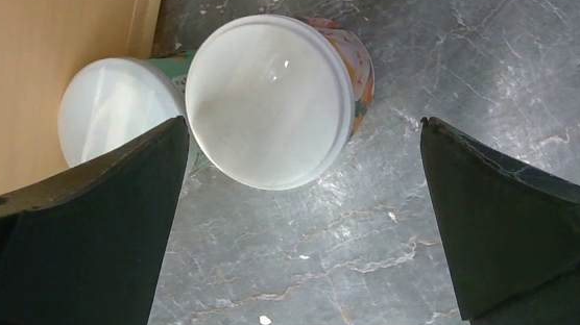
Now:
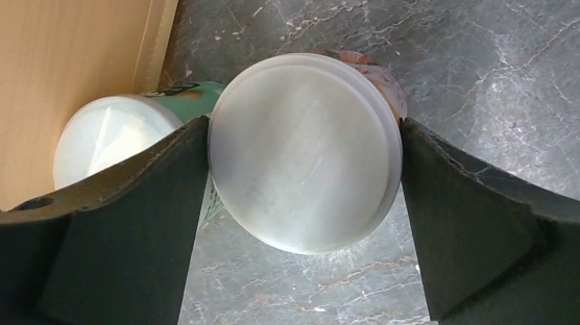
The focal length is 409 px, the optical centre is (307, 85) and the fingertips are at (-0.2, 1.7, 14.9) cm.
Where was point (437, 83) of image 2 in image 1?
[402, 45]
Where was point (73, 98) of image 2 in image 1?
[73, 62]
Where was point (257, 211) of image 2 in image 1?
[230, 153]
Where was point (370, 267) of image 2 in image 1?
[348, 216]
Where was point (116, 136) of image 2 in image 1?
[111, 93]
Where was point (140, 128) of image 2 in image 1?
[131, 84]
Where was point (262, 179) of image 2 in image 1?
[233, 126]
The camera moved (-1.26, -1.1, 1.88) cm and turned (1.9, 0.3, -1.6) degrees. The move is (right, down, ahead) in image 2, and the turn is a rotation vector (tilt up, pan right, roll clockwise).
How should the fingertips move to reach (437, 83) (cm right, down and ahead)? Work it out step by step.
Same point in image 1: (402, 45)
Lens distortion: small
Without the rotation = (402, 45) rotated by (-1.9, -0.3, 1.6) degrees = (400, 61)
Disparity in x = 400 - 437 = -37 px
Pixels from centre = 400 - 307 = 93 px
Depth = (focal length * move right - pixels from centre * move ahead) / disparity = (409 * (-1.26) - 93 * 1.88) / (-37) = (-515.34 - 174.84) / (-37) = -690.18 / (-37) = 18.7 cm
Right of the camera = (x - centre x) * depth / focal length = (437 - 307) * 18.7 / 409 = 5.9 cm
Down from the camera = (y - centre y) * depth / focal length = (83 - 85) * 18.7 / 409 = -0.1 cm
Offset = (right, down, depth) - fingertips = (5.9, -0.1, 18.7) - (-0.2, 1.7, 14.9) = (6.1, -1.8, 3.8) cm
Between the fingers? no
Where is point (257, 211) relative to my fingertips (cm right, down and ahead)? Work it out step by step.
Same point in image 1: (230, 153)
Lens distortion: small
Without the rotation = (230, 153) rotated by (-1.9, -0.3, 1.6) degrees = (225, 165)
Disparity in y = 165 - 211 = -46 px
Pixels from centre = 165 - 85 = 80 px
Depth = (focal length * move down - pixels from centre * move ahead) / disparity = (409 * (-1.1) - 80 * 1.88) / (-46) = (-449.9 - 150.4) / (-46) = -600.3 / (-46) = 13.0 cm
Right of the camera = (x - centre x) * depth / focal length = (257 - 307) * 13.0 / 409 = -1.6 cm
Down from the camera = (y - centre y) * depth / focal length = (211 - 85) * 13.0 / 409 = 4.0 cm
Offset = (right, down, depth) - fingertips = (-1.6, 4.0, 13.0) - (-0.2, 1.7, 14.9) = (-1.4, 2.3, -1.9) cm
Between the fingers? maybe
